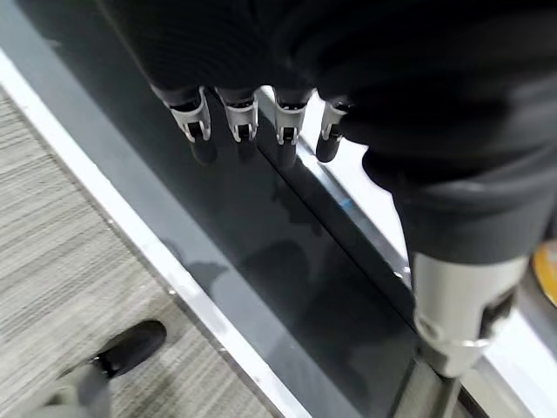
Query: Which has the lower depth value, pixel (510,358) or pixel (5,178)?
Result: The closer one is pixel (510,358).
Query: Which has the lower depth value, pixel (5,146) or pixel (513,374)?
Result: The closer one is pixel (513,374).
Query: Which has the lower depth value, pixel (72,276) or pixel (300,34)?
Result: The closer one is pixel (300,34).
